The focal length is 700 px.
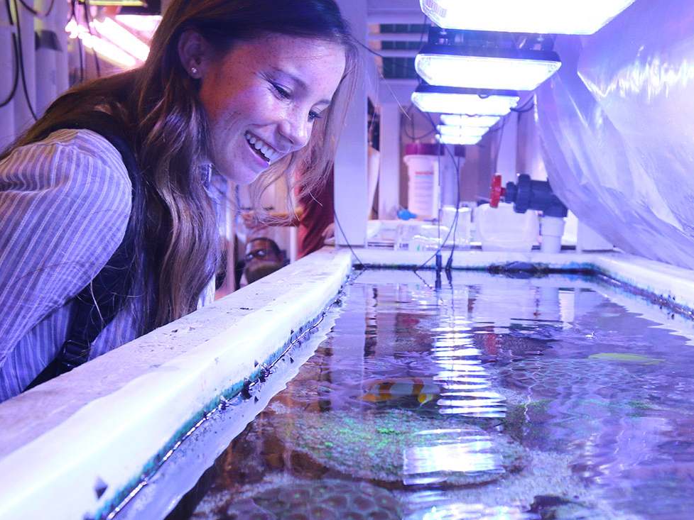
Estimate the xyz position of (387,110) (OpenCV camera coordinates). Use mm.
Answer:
(644, -2339, 11015)

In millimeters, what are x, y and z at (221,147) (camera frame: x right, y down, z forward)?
(-215, -194, 1226)

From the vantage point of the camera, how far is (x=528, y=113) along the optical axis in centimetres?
921

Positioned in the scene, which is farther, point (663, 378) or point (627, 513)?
point (663, 378)

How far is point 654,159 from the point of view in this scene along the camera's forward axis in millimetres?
2044

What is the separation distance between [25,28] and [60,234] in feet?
10.6

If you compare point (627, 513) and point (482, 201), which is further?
point (482, 201)

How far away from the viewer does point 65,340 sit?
1.03m

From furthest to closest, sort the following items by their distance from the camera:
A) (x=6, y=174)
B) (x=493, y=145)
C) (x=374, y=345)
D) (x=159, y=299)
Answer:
(x=493, y=145), (x=374, y=345), (x=159, y=299), (x=6, y=174)

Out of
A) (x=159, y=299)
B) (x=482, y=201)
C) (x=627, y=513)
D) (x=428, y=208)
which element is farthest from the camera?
(x=428, y=208)

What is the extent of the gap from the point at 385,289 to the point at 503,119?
236 inches

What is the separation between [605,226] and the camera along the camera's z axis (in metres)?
3.33

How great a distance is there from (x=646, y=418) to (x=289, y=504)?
640 millimetres

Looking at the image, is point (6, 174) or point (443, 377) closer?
point (6, 174)

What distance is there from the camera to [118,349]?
103cm

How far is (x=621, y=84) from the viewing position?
2156mm

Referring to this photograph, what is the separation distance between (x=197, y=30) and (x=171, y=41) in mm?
45

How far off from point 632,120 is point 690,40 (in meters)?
0.47

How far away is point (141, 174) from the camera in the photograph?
104 cm

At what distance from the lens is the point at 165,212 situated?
1090 millimetres

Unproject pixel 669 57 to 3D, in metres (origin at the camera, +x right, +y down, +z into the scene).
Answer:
(0.84, -0.52, 1.79)

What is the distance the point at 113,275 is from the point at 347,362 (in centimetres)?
63

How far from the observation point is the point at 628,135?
2194 mm
